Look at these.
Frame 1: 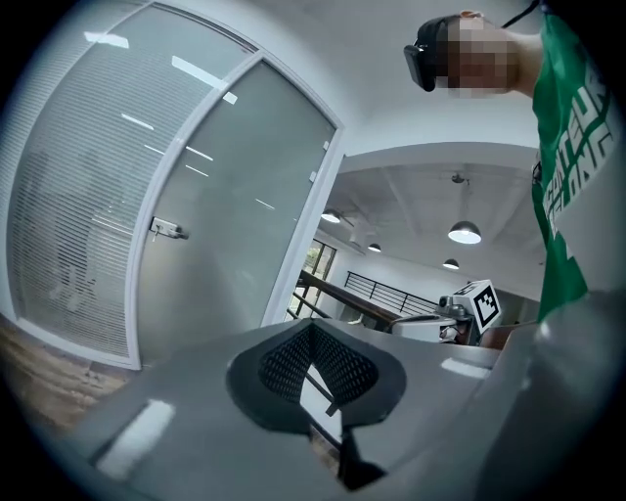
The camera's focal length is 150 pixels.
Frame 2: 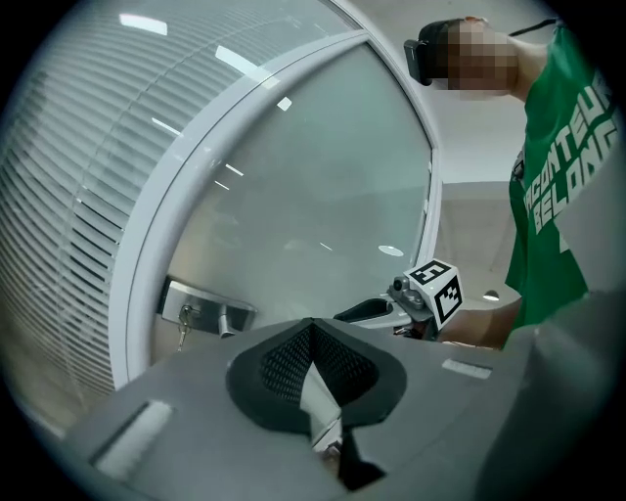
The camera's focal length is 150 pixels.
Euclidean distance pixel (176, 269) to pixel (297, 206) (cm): 24.8
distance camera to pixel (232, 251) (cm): 23.7
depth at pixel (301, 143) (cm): 27.9
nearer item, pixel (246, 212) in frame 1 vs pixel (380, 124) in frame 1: pixel (246, 212) in frame 1
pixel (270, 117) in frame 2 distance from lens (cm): 23.2
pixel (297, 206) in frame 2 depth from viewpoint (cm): 29.6
